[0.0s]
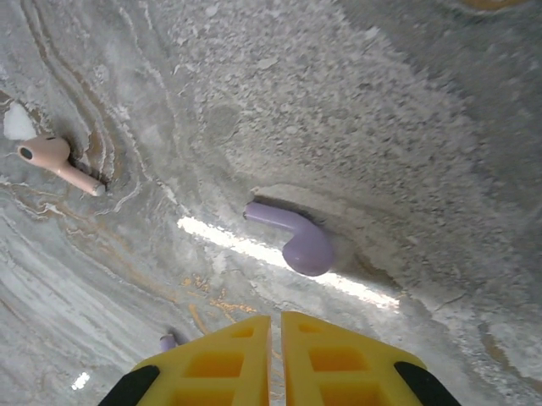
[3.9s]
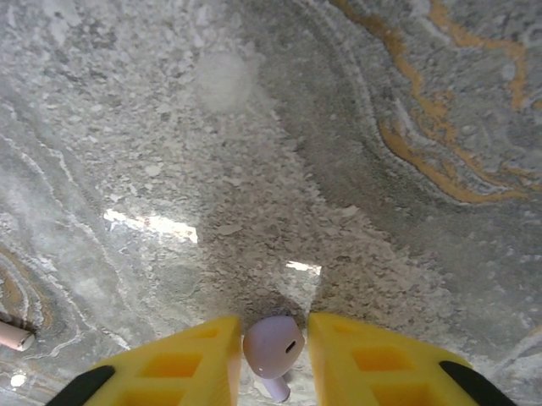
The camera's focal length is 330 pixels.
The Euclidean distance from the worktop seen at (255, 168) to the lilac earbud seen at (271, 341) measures 1.8 inches.
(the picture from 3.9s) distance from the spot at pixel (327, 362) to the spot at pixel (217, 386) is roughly 0.9 inches
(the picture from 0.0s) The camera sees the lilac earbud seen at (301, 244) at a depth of 4.1 inches.
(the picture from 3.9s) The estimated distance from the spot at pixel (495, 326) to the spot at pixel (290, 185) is 2.6 inches.
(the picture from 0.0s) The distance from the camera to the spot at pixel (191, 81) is 4.2 inches.
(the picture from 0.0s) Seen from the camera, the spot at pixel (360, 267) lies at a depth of 4.2 inches.
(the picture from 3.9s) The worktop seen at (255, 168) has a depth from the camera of 2.9 inches.
